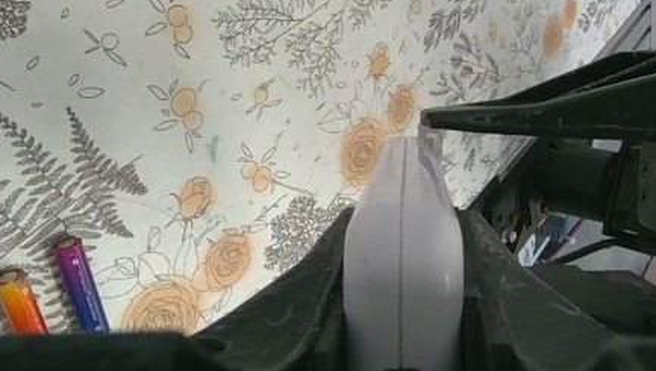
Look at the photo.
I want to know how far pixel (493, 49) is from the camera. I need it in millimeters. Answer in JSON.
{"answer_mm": 476}
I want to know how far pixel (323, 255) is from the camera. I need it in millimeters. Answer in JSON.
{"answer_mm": 113}
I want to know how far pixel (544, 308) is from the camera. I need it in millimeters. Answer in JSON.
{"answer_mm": 85}
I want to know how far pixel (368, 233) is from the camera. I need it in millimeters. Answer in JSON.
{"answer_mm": 88}
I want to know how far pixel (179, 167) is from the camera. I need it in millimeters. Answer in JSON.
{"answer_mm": 299}
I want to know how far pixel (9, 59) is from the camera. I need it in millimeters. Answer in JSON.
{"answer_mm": 239}
